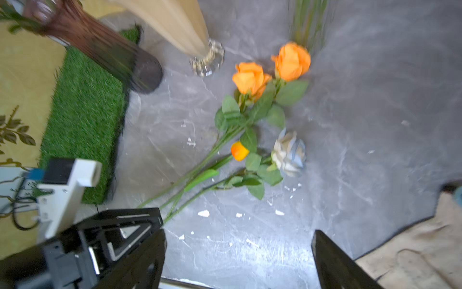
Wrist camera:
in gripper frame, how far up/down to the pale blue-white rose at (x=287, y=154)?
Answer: Down: 5.5cm.
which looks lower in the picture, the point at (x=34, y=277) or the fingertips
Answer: The point at (x=34, y=277).
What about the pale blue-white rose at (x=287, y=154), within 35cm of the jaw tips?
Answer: Yes.
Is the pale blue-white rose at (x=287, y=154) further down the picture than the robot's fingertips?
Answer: No.
